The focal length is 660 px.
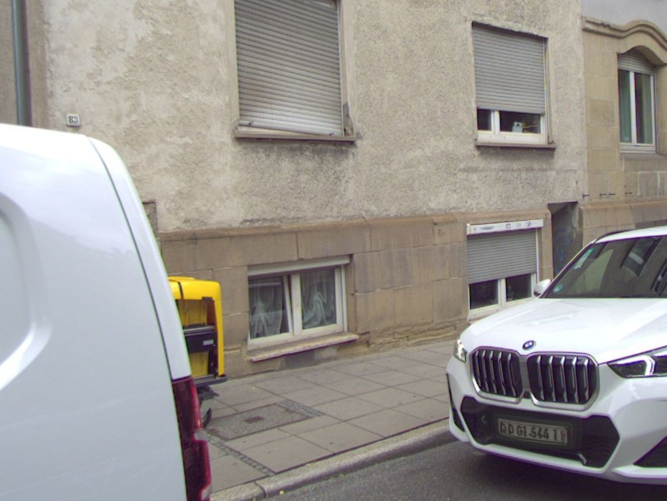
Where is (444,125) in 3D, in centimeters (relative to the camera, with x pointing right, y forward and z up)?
(153, 881, 163)

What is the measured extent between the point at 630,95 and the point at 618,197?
90.9 inches

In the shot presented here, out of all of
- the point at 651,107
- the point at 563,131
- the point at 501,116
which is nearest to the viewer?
the point at 501,116

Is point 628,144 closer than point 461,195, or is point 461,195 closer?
point 461,195

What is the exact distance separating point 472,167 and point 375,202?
1877mm

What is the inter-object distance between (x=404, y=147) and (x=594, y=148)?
4.52 meters

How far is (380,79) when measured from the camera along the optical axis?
318 inches

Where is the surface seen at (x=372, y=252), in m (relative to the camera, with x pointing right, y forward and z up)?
(0.50, 7.93, -0.03)

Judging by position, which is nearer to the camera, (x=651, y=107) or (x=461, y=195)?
(x=461, y=195)

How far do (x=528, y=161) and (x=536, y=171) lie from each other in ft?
0.78

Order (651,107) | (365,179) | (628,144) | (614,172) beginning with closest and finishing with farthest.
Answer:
1. (365,179)
2. (614,172)
3. (628,144)
4. (651,107)

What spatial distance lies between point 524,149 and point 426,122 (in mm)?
2127

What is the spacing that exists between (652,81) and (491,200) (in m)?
6.16

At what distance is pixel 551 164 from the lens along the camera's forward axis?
10.3 metres

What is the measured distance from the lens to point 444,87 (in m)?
8.78

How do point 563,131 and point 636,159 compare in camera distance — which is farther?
point 636,159

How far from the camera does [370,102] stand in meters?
7.98

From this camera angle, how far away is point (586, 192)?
11.0m

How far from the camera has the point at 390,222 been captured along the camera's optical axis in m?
8.12

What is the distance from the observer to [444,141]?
8.81 meters

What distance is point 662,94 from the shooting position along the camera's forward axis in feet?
42.6

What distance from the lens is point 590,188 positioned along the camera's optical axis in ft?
36.2

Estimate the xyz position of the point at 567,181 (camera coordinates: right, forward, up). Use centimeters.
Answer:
(385, 1061, 108)
